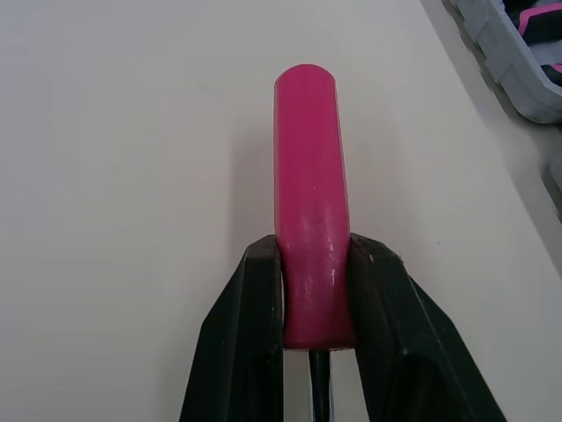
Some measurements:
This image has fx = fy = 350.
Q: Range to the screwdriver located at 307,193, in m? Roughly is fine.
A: Approximately 0.09 m
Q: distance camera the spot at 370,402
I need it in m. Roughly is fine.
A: Approximately 0.07 m
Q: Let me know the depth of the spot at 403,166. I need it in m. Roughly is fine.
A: Approximately 0.14 m
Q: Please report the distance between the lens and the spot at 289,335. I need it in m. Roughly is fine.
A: Approximately 0.08 m
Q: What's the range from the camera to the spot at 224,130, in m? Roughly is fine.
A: Approximately 0.14 m
